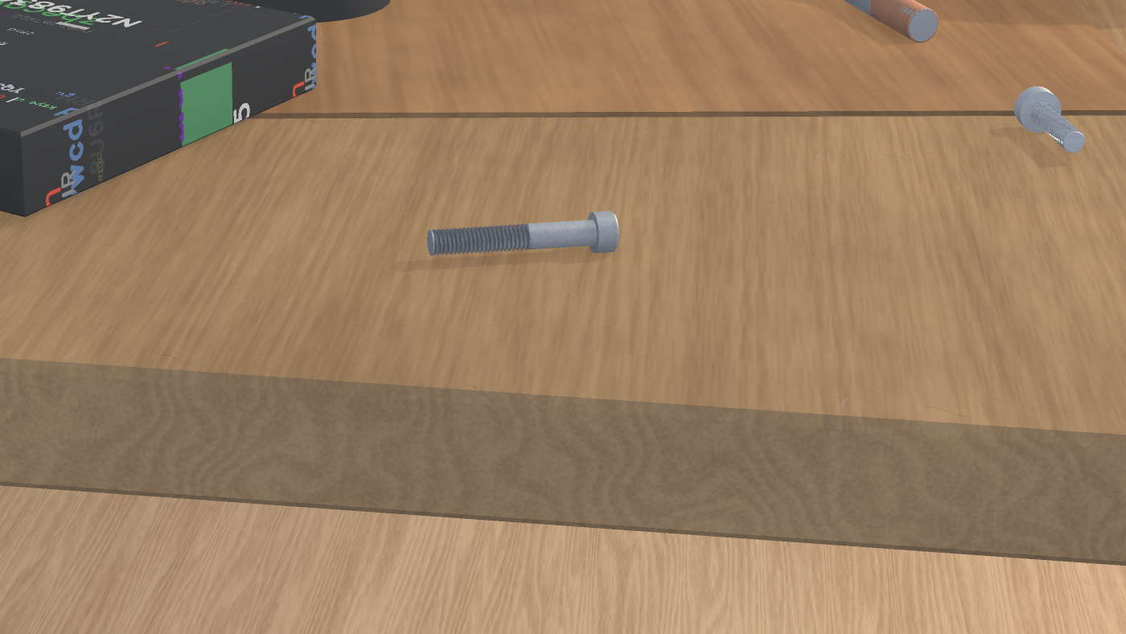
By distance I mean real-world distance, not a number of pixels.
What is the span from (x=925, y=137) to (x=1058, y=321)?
0.401 ft

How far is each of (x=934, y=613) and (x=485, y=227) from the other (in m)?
1.63

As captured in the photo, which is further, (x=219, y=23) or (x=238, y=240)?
(x=219, y=23)

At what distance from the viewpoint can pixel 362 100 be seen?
621 mm

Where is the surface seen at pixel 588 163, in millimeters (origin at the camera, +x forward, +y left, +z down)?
(586, -6, -38)

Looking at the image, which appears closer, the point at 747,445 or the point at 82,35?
the point at 747,445

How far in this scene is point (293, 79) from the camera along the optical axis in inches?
24.27

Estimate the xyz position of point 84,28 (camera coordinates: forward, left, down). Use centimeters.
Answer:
(60.0, 12.3, -7.4)

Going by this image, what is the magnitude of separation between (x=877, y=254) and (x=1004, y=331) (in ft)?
0.15

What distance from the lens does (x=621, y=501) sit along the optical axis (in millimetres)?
465

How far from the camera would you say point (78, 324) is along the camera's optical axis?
48.1 centimetres

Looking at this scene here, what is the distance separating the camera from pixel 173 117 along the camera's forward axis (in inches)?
22.54

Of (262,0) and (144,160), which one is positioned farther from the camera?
(262,0)

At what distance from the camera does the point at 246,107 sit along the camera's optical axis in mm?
600

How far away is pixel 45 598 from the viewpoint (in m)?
2.05

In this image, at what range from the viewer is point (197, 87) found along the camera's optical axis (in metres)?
0.58

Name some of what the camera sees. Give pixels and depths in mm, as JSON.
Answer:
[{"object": "bolt", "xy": [529, 236], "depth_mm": 522}]

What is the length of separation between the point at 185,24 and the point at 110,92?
6.0 cm
